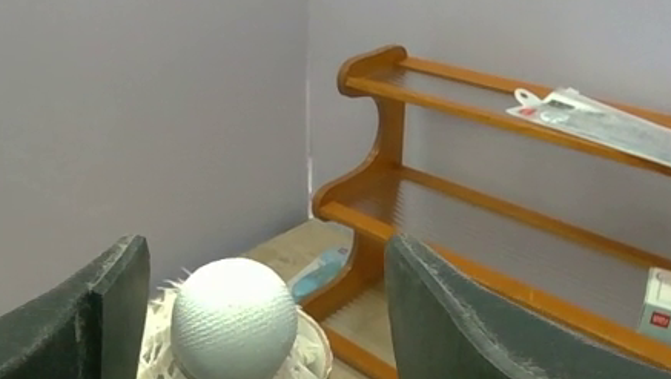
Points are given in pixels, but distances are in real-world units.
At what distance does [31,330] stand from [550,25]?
658 millimetres

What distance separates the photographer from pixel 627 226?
0.667 metres

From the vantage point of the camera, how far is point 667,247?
647mm

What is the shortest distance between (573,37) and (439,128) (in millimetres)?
185

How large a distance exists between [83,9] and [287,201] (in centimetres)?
44.1

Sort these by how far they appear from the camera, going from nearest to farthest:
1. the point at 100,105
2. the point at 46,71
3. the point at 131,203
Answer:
the point at 46,71
the point at 100,105
the point at 131,203

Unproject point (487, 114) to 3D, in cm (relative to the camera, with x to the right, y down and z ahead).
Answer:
(13.2, -6.7, 60.4)

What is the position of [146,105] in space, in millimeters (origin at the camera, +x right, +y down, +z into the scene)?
(-231, -103, 791)

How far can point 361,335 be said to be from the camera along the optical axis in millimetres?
780

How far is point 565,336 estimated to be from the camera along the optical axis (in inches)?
3.65

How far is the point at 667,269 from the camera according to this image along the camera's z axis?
2.062 feet

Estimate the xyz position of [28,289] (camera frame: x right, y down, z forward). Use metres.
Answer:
(-0.364, 0.118, 0.758)

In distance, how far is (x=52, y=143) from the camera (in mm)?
719

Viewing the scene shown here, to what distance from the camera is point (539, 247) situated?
722mm

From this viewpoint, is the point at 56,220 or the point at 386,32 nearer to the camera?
the point at 56,220

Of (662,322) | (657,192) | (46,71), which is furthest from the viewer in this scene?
(46,71)

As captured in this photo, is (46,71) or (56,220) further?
(56,220)

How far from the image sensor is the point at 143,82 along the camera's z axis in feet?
2.544

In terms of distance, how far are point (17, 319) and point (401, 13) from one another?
0.753 m

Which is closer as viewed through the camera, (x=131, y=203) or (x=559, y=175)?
(x=559, y=175)

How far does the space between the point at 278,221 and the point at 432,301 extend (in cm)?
93.3

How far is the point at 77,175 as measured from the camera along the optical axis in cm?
75.6

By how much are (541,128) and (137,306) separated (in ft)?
1.645
